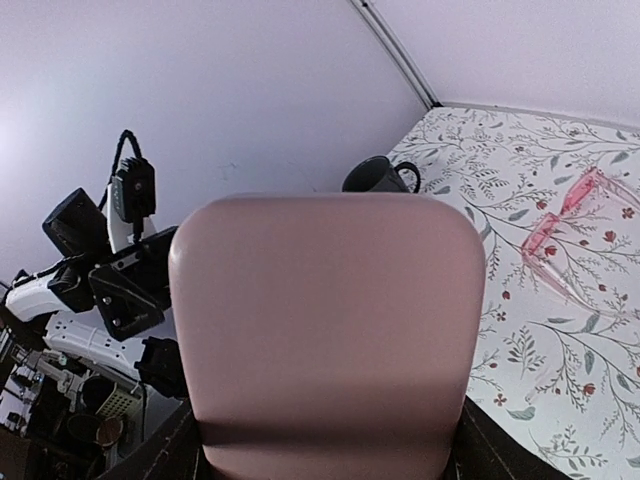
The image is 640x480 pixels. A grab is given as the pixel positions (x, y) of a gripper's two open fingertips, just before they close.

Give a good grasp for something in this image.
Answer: [[562, 190], [591, 211]]

